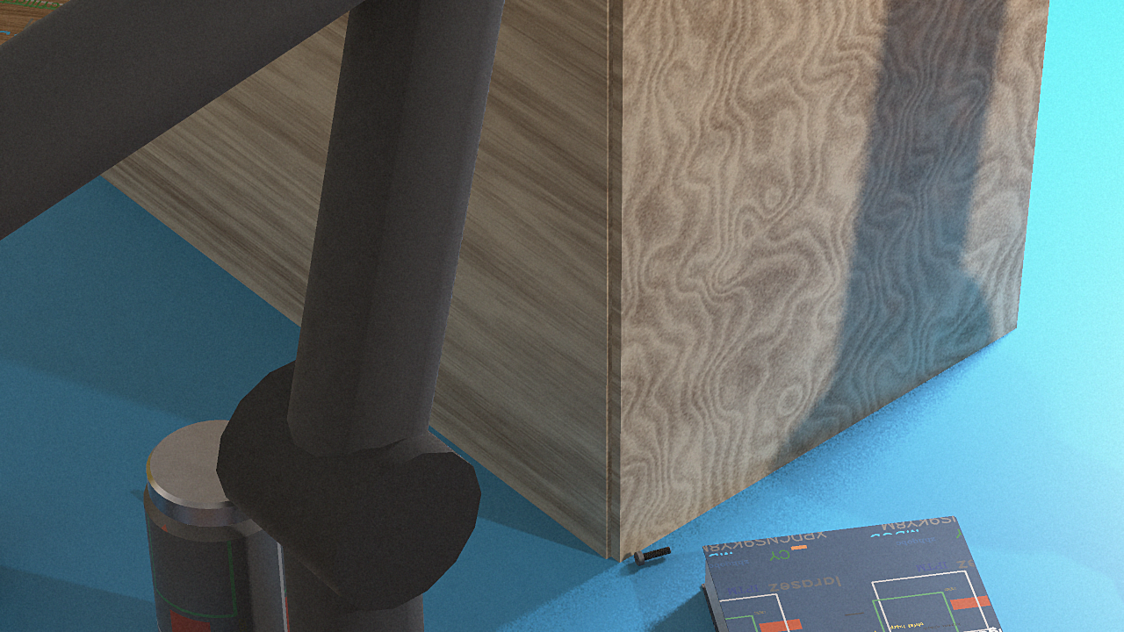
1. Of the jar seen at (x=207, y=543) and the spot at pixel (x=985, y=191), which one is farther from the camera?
spot at pixel (x=985, y=191)
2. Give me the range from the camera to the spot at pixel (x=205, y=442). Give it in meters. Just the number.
1.52
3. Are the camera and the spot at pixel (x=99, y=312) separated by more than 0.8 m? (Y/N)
Y.
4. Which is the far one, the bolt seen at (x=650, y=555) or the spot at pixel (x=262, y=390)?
bolt seen at (x=650, y=555)
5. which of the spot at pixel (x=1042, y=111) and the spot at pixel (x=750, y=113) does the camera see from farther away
spot at pixel (x=1042, y=111)
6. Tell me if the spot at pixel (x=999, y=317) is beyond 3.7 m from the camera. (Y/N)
N.
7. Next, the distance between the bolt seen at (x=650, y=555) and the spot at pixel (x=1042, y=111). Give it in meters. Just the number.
0.49
